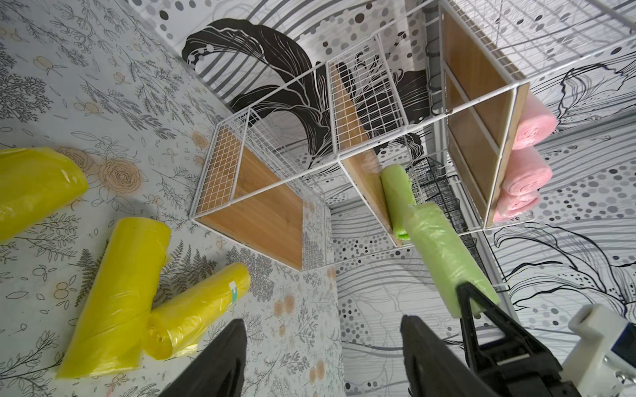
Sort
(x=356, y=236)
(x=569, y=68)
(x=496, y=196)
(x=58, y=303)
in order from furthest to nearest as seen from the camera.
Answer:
(x=356, y=236)
(x=569, y=68)
(x=496, y=196)
(x=58, y=303)

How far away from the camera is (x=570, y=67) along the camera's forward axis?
19.47 inches

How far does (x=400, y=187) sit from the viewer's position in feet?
1.358

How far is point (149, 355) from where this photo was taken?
0.244m

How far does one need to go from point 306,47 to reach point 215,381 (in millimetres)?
490

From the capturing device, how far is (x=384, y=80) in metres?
0.503

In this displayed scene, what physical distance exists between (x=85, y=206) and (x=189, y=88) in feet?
0.825

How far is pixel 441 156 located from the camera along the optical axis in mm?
681

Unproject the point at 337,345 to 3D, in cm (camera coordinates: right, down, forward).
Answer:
(4.4, 38.9, 63.7)

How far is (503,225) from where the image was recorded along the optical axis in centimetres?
64.8

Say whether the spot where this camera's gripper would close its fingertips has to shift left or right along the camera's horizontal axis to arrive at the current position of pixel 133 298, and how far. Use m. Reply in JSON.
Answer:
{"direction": "left", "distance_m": 0.177}

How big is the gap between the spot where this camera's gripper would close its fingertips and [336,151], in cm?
18.2

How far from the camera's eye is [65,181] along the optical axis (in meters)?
0.187

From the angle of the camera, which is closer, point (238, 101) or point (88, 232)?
point (88, 232)

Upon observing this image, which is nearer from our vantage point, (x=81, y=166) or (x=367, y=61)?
(x=81, y=166)

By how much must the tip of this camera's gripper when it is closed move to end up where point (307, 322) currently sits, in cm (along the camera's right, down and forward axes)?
(-3.4, 22.4, 43.8)

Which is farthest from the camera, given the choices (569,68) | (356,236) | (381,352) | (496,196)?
(356,236)

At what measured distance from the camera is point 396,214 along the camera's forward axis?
1.293 feet

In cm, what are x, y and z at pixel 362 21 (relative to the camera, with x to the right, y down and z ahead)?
(7.4, -30.2, 40.4)

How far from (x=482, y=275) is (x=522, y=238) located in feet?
1.691

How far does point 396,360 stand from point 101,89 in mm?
819

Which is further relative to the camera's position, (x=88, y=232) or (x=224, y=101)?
(x=224, y=101)

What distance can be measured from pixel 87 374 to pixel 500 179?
46.0 cm

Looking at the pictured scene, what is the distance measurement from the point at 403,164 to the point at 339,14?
46.3cm

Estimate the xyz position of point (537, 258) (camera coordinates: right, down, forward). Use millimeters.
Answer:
(563, 143, 584)

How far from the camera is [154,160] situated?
305 mm

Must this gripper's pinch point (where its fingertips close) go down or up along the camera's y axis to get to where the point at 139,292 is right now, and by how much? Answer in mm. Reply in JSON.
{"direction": "down", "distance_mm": 33}
